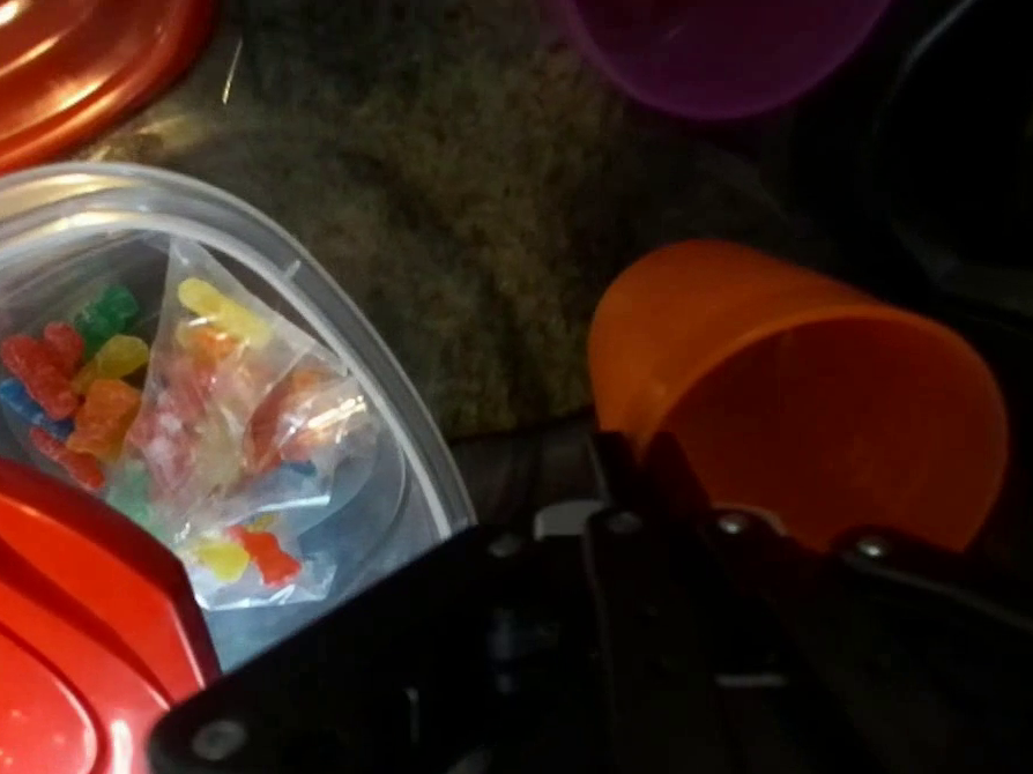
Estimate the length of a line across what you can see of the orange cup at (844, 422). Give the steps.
Real span ~ 10.2 cm
Edges: (594, 320), (1000, 487)
Span in the image = sqrt((1000 - 594)**2 + (487 - 320)**2) = 439 px
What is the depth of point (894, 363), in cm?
20.3
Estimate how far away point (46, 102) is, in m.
0.240
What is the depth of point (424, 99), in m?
0.260
